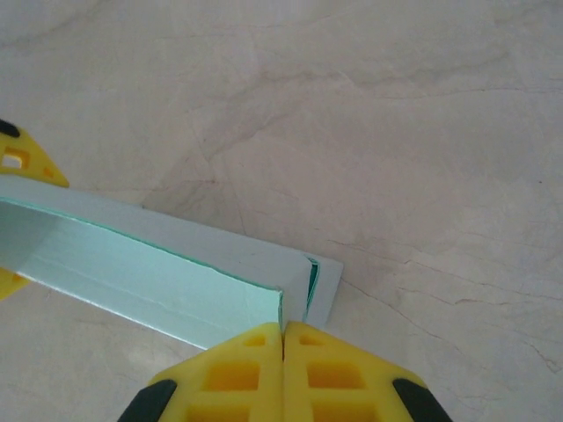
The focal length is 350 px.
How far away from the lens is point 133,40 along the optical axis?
0.901 feet

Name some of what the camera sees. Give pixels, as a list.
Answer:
- box (177,265)

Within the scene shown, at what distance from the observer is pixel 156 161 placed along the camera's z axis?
10.06 inches

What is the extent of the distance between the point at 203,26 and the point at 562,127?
0.246 meters

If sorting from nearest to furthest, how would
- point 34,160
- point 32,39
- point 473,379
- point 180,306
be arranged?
point 180,306 < point 34,160 < point 473,379 < point 32,39

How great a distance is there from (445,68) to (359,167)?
82 millimetres

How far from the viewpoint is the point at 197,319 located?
14.5cm

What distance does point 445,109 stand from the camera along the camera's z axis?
0.212 meters

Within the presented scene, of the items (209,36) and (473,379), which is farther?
(209,36)

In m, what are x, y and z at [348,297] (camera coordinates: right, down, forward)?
(0.044, 0.052, 0.211)

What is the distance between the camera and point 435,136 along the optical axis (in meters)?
0.211

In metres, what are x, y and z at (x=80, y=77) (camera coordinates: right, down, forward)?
(-0.163, -0.111, 0.283)

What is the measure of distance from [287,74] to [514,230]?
17.2cm

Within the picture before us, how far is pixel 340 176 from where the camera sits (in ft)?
0.728

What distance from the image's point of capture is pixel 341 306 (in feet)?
0.695

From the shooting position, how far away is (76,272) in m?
0.146

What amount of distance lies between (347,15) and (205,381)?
0.245m

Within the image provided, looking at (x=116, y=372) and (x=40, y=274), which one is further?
(x=116, y=372)
